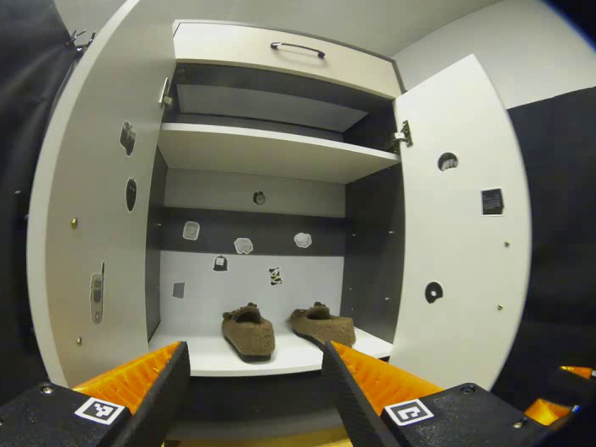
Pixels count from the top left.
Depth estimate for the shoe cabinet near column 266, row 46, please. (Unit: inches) 17.1 in
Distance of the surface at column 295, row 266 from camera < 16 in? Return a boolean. false
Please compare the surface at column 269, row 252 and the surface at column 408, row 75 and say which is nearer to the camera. the surface at column 269, row 252
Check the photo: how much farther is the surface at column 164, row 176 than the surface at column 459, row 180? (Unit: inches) 6.7 in
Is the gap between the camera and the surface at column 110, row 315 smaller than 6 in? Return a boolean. false
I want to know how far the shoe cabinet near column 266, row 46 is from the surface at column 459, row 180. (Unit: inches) 17.9 in
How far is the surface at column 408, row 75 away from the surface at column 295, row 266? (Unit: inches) 76.2 in
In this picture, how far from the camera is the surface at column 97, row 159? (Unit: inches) 6.2 in
